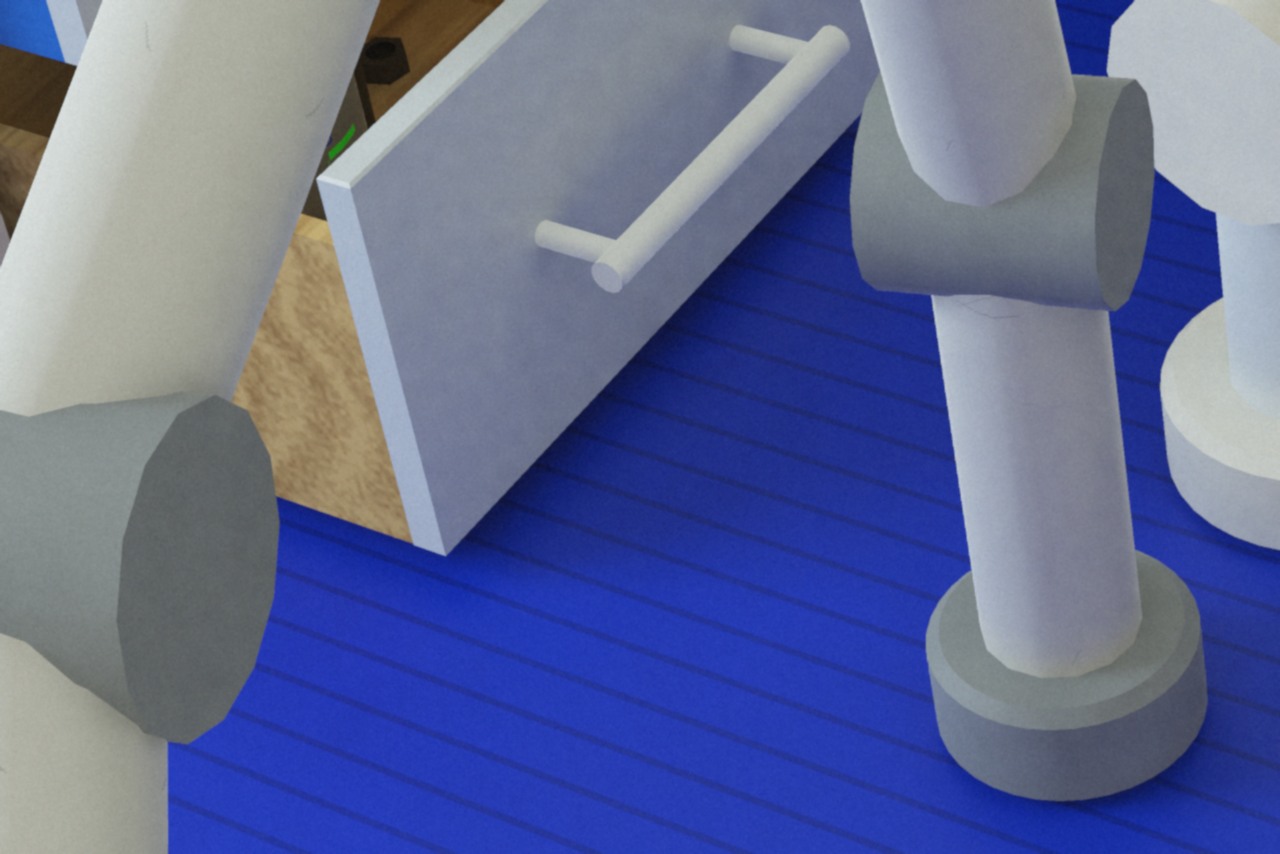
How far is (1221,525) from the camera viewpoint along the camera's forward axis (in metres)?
1.154

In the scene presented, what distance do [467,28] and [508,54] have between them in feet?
0.830

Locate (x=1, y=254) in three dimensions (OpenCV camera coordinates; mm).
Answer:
(-191, -52, 1203)

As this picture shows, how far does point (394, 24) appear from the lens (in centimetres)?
140.5

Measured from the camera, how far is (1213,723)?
1.102 metres

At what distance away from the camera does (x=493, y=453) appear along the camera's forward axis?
1193mm

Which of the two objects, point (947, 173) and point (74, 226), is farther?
point (947, 173)

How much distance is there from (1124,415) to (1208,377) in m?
0.052

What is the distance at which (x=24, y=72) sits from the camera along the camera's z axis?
1257 mm

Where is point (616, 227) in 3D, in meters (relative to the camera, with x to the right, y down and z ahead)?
(-0.007, -0.060, 1.217)

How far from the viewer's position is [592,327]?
1.220 m

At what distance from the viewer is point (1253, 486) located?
1.134 m

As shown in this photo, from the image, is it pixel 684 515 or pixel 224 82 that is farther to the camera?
pixel 684 515

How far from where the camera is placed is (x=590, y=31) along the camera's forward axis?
1.177m

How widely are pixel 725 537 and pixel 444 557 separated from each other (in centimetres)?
8.5

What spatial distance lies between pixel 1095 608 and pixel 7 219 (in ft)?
1.191

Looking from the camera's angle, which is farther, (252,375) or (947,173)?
(252,375)
